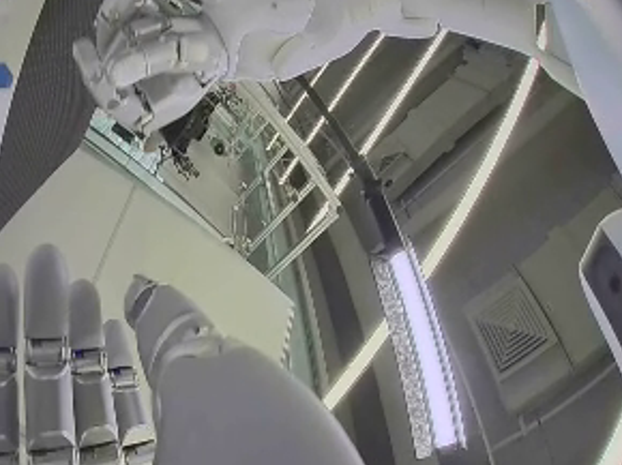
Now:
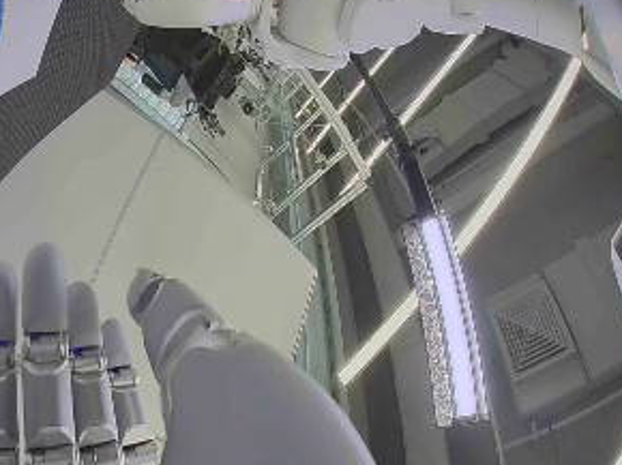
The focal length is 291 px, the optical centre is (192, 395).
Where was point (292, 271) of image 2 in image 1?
[270, 307]
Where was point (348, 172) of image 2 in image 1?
[320, 201]
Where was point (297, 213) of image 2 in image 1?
[274, 245]
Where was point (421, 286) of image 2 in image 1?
[392, 318]
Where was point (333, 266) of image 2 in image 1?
[312, 294]
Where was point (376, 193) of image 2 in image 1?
[349, 217]
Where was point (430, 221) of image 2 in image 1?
[396, 254]
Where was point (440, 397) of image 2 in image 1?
[417, 428]
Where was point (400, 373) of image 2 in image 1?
[384, 391]
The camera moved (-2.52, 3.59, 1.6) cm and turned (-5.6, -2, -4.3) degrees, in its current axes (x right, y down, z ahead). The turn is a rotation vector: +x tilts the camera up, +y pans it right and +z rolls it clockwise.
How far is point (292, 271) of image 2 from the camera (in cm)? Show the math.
Same point in image 1: (270, 307)
Lens distortion: too large to triangulate
Depth by eye ≈ 129.8 cm
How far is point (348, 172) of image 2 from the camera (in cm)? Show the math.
Same point in image 1: (320, 201)
Lens distortion: too large to triangulate
Depth by eye ≈ 266.0 cm
